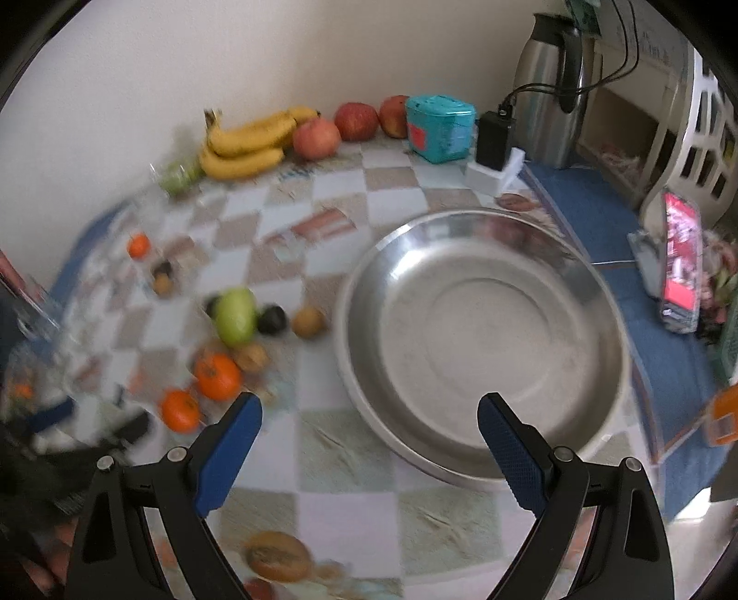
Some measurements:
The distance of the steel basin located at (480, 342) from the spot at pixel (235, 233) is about 0.295 meters.
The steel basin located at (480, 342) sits 0.206 meters from the camera.
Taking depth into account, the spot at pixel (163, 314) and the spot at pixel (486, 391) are 0.328 meters apart.
